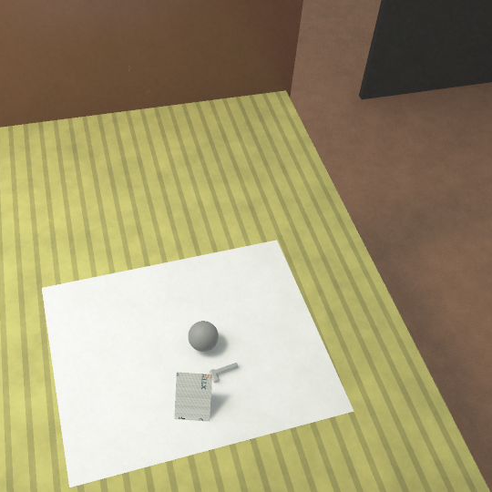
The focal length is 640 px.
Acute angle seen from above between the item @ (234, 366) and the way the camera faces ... 62 degrees
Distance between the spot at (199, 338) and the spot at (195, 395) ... 86 mm
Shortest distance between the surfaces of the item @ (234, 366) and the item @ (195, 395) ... 16 mm
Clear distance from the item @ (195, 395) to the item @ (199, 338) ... 58 mm
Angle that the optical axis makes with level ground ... 50 degrees
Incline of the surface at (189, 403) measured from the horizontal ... 53 degrees
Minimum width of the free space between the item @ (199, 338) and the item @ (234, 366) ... 28 mm
